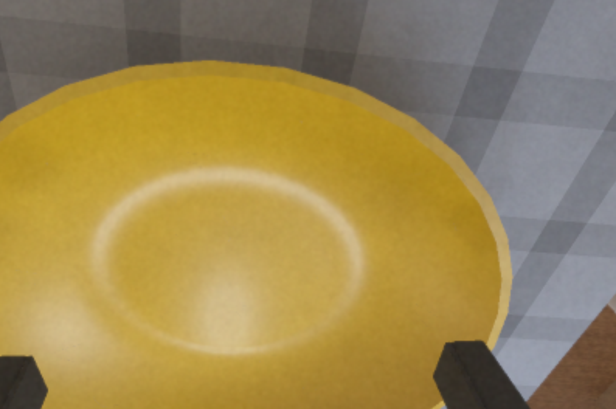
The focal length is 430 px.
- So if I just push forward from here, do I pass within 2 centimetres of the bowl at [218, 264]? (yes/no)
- yes
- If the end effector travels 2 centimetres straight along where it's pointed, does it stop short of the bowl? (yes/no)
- yes
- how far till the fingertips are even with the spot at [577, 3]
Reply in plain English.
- The gripper's remaining advance to be level with the spot at [577, 3] is 4.9 centimetres.
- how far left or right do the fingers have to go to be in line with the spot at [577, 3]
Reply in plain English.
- Compared with the fingertips, the spot at [577, 3] sits off to the side by 9.2 centimetres right.
